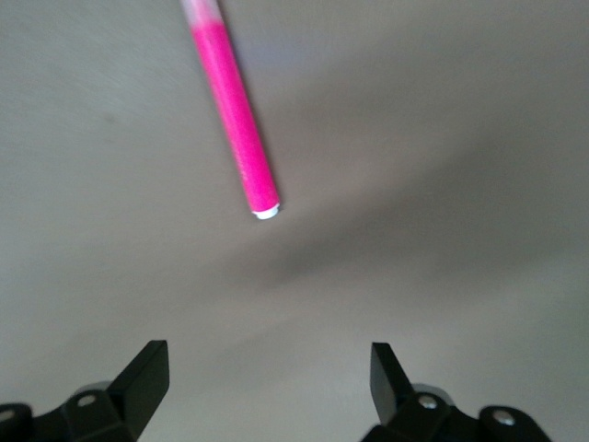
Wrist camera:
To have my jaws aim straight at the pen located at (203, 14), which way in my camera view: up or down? up
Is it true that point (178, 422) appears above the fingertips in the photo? no
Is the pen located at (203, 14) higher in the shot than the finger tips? yes
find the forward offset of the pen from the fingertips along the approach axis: 16 millimetres
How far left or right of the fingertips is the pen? left 31 millimetres
